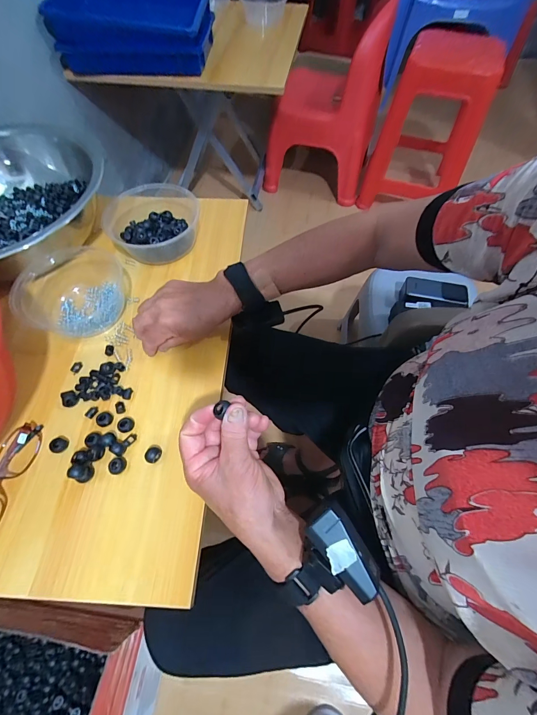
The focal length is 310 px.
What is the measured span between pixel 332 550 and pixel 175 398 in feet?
0.814

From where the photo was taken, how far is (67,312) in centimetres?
44.5

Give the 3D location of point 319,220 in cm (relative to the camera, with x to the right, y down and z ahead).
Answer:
(21.5, -57.9, 129.2)

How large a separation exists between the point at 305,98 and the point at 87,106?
2.279 ft

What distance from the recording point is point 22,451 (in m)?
0.358

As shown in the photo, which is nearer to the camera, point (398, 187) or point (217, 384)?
point (217, 384)

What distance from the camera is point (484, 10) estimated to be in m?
1.300

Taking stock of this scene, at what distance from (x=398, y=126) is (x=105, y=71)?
0.909 meters

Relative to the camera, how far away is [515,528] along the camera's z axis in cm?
18.3

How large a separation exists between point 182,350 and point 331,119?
1080 mm

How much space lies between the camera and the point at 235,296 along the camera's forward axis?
368 mm

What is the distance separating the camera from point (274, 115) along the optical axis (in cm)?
119.9

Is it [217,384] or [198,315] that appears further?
[217,384]

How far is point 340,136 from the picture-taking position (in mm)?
1130

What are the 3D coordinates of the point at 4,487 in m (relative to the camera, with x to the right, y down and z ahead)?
(-0.286, 0.141, 0.343)

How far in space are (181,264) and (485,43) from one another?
1228 millimetres

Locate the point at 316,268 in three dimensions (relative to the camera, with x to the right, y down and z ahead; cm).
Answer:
(5.7, -10.6, 36.5)

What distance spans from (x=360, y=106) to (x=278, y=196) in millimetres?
410

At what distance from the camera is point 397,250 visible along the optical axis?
1.088 feet

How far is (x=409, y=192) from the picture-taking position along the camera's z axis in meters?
1.233

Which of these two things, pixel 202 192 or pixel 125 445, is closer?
pixel 125 445

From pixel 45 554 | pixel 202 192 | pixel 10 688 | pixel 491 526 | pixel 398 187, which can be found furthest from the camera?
pixel 202 192

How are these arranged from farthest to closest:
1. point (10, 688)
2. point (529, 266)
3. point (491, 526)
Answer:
point (10, 688), point (529, 266), point (491, 526)
